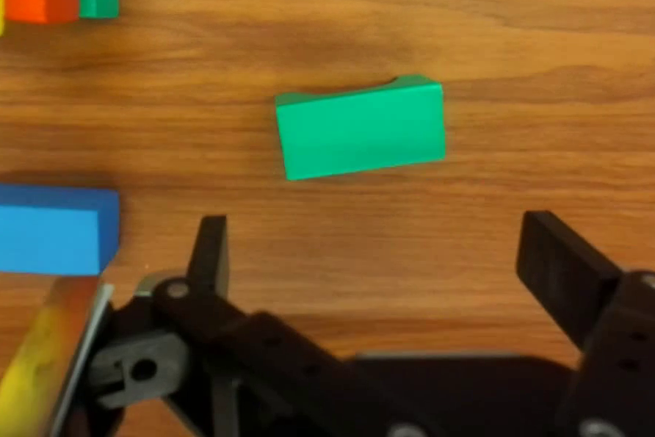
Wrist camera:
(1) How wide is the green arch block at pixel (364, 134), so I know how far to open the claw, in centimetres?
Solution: 3.0 cm.
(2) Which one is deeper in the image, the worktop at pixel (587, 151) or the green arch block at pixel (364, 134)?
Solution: The worktop.
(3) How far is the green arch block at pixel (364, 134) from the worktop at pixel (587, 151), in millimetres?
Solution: 113 mm.
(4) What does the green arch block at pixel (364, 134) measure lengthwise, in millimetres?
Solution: 61 mm.
